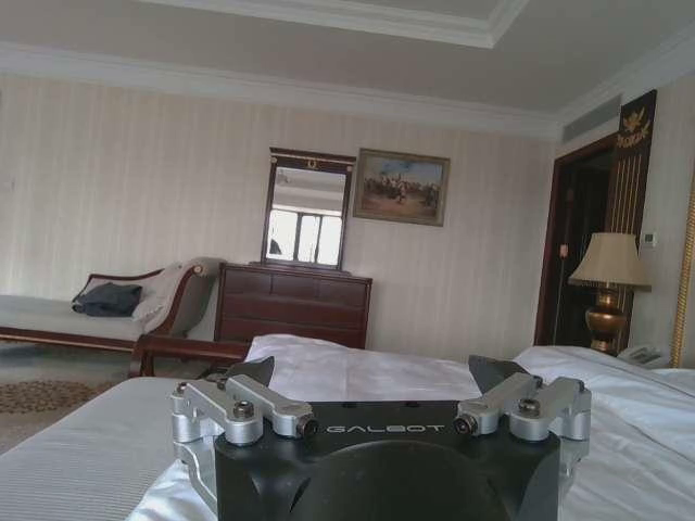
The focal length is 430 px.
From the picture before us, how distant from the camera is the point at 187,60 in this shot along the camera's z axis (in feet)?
11.286

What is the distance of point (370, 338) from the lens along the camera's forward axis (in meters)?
3.736

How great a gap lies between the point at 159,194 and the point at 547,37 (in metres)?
3.125

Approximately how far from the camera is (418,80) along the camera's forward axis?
11.098 ft

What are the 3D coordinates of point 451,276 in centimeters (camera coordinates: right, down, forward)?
(89.7, 8.9, 376.6)

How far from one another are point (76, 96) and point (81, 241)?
1.230 metres

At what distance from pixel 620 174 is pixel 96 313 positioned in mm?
3750

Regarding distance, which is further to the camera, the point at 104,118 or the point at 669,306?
the point at 104,118

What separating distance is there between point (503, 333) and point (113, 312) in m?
3.168

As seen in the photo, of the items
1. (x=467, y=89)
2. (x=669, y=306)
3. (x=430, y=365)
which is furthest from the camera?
(x=467, y=89)

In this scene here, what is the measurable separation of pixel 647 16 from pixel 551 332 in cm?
234.3

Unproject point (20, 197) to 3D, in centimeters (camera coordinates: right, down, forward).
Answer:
(-276.2, -58.1, 355.6)

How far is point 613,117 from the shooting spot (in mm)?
3018

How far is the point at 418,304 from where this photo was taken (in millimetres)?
3754

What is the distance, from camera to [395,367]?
1.482 meters

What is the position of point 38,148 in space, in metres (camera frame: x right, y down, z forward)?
(-2.613, -0.994, 3.564)

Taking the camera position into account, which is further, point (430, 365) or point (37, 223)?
point (37, 223)

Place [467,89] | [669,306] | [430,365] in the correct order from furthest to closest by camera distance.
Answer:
[467,89], [669,306], [430,365]

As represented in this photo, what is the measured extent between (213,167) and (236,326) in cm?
140.8

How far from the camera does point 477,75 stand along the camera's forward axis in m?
3.201

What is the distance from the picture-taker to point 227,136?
3.655m

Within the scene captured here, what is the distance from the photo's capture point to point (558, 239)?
3.648 m
